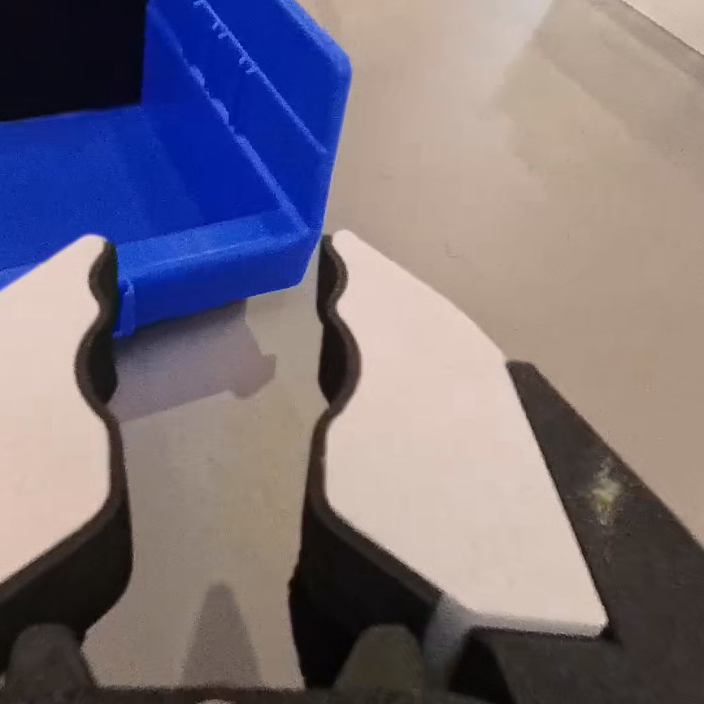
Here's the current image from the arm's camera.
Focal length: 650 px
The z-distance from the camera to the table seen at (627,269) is 319 mm.
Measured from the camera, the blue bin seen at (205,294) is 200 mm away.
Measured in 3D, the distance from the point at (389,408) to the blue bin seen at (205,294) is 126 mm.
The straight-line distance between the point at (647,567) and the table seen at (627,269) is 266 mm.
